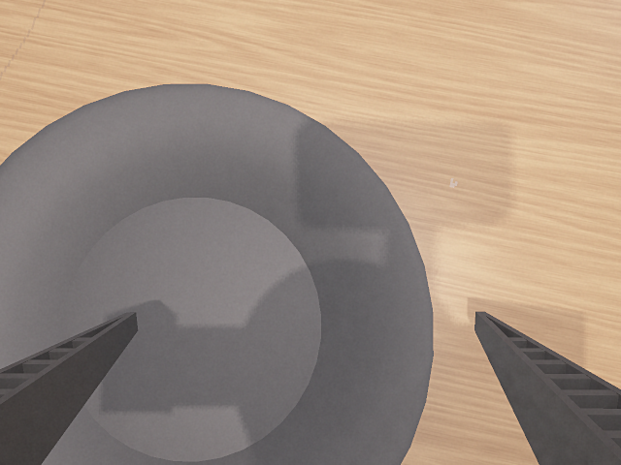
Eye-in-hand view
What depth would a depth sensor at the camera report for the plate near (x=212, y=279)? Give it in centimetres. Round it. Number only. 15
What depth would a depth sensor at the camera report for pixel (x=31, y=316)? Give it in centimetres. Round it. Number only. 15
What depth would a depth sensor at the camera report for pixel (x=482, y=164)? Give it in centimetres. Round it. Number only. 16
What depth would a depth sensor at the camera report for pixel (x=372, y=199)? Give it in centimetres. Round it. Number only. 14
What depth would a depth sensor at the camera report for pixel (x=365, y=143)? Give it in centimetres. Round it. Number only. 16
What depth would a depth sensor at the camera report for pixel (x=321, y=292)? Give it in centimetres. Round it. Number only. 15
